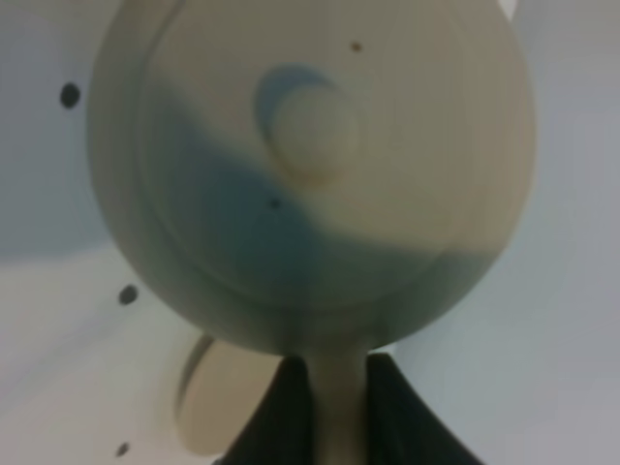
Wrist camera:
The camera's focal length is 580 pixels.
[request] What is the distance between the camera and the saucer at (218, 397)?
[a] 53.6 centimeters
[b] 29.1 centimeters
[reply] [b]
[request] The spot at (92, 21) or the spot at (617, 174): which one is nearer the camera?
[a] the spot at (617, 174)
[b] the spot at (92, 21)
[reply] [b]
[request] camera distance: the spot at (135, 102) less than the spot at (170, 445)?
[a] No
[b] Yes
[reply] [b]
